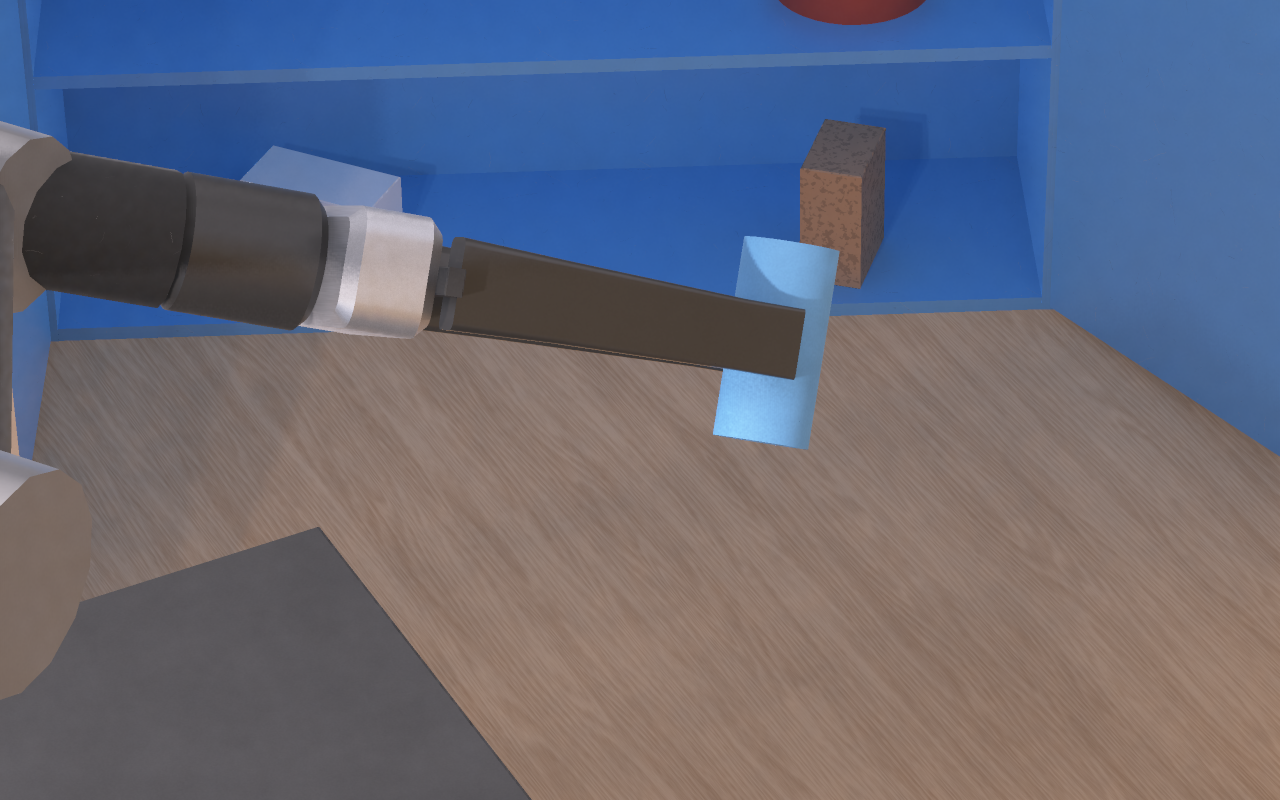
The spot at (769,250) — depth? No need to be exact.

5 ft

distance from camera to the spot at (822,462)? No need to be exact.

10 ft

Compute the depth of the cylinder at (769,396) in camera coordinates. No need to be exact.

5 ft

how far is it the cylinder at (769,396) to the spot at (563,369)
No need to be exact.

5 ft

